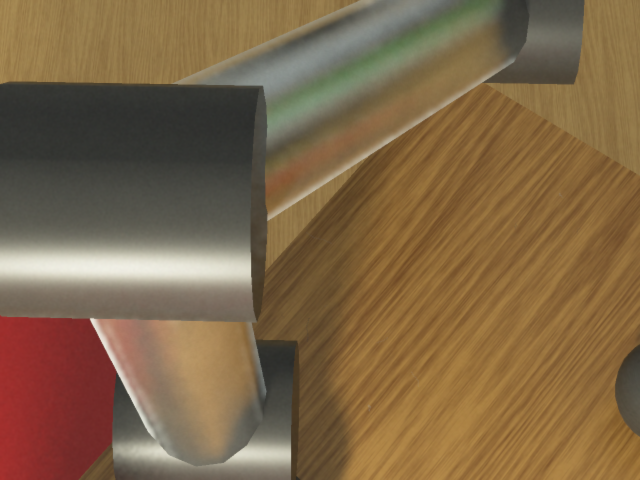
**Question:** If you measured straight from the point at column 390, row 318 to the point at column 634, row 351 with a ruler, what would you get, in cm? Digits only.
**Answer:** 13

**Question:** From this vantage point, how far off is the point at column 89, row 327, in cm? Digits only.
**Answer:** 88

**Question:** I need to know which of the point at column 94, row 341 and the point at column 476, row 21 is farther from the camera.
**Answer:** point at column 94, row 341

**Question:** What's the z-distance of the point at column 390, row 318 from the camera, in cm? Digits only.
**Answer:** 88

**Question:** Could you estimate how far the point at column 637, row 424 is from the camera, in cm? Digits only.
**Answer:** 81

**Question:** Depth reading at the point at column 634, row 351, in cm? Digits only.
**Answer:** 82

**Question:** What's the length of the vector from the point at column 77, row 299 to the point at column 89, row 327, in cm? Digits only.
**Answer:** 45

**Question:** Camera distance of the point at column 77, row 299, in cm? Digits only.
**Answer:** 43

